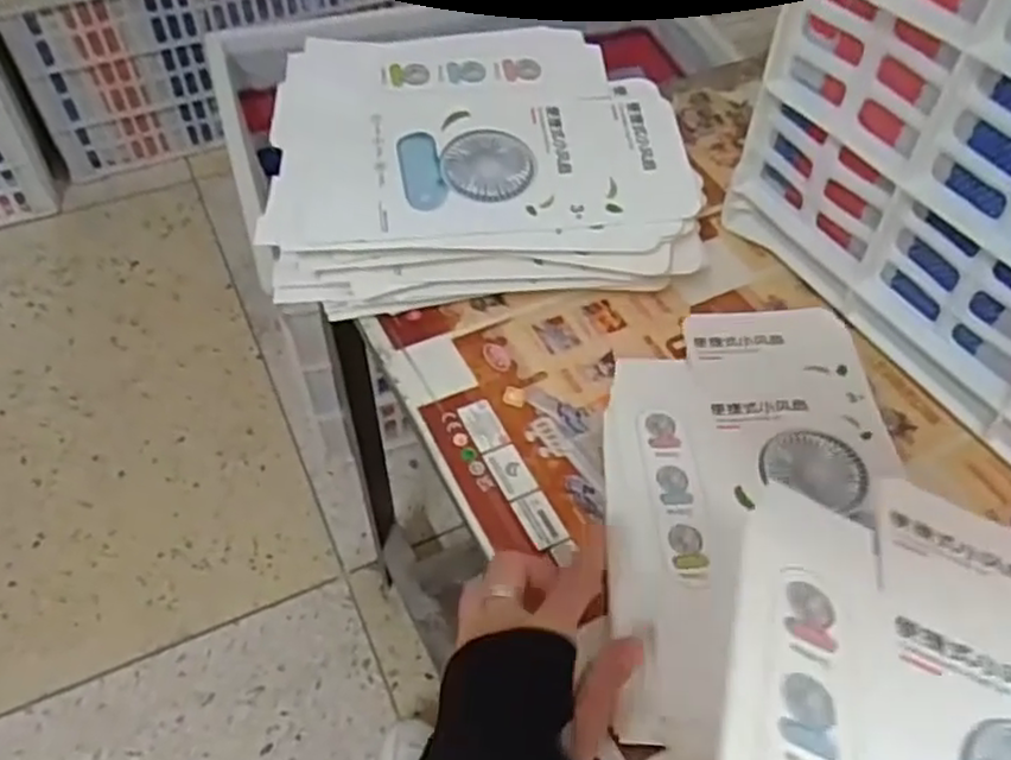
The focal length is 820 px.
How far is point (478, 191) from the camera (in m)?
0.537
